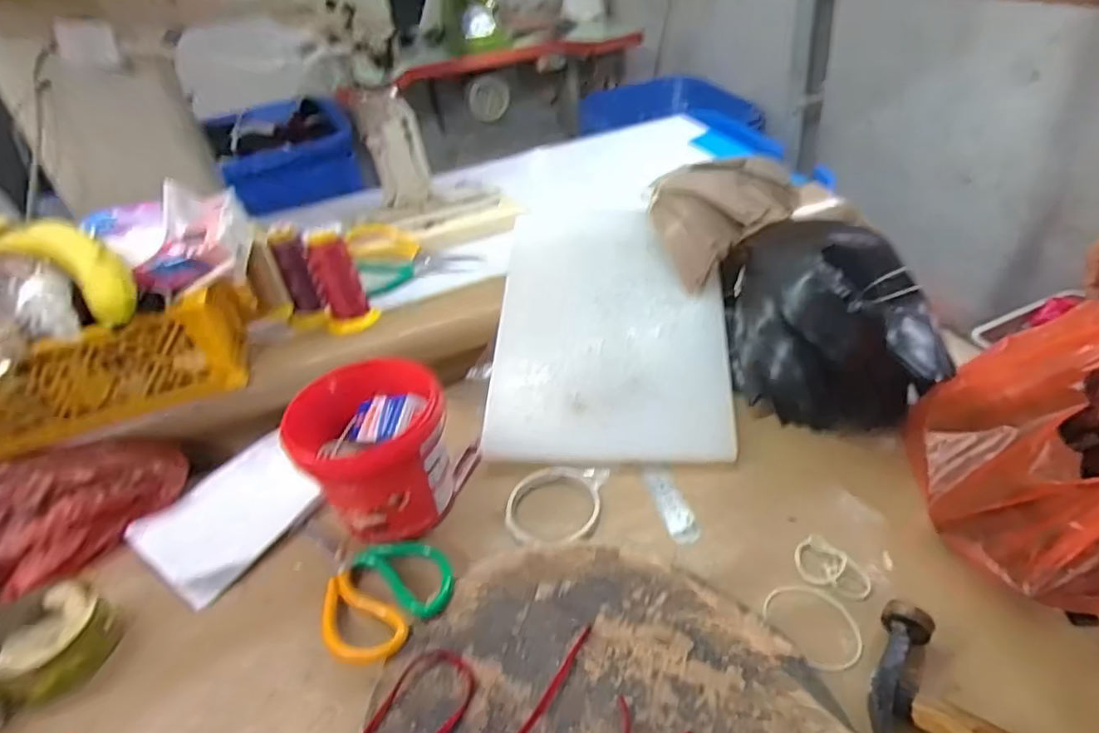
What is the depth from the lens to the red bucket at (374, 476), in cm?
57.4
